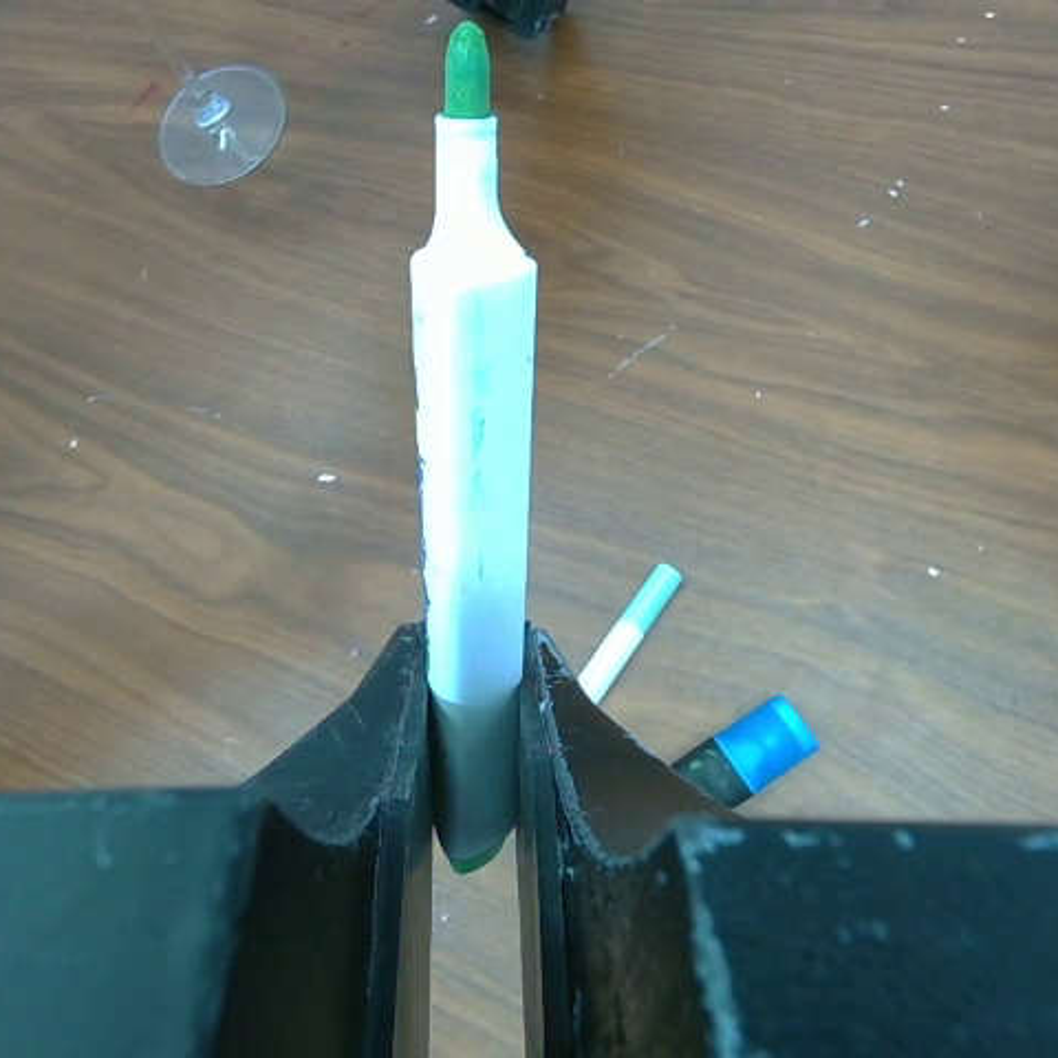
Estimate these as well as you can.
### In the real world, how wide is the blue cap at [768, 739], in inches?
~1.3 in.

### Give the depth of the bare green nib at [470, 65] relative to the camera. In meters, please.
~0.078 m.

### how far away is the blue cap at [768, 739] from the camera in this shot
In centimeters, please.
~34.0 cm.

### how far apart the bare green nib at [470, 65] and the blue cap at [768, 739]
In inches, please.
~12.2 in.

